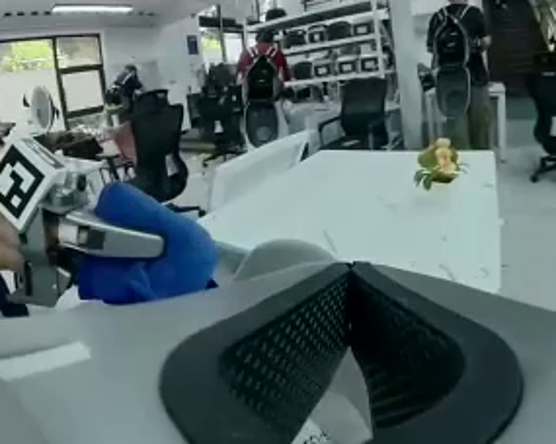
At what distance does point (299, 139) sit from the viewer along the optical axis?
1.010 metres

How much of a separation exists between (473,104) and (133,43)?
6.292m

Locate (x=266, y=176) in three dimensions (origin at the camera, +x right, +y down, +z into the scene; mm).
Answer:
(-41, -146, 980)

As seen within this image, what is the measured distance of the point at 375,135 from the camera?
2.301 metres

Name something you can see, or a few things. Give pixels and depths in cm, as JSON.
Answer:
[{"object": "blue cloth", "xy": [162, 252], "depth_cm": 32.4}]

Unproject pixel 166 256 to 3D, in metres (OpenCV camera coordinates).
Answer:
(-0.116, 0.038, 0.326)

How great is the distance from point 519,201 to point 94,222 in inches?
92.56

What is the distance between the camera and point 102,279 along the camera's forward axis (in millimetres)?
310

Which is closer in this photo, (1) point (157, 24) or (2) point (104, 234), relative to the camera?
(2) point (104, 234)

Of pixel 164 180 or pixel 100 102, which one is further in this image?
pixel 100 102

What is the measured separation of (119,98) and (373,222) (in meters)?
4.700

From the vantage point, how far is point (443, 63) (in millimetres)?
1927

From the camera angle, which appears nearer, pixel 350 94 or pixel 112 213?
pixel 112 213

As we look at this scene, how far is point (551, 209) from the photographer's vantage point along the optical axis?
1.504m

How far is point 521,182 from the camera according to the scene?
6.239 ft

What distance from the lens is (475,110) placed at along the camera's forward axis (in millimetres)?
2072

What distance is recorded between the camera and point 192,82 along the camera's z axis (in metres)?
6.107

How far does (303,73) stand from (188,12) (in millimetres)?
3145
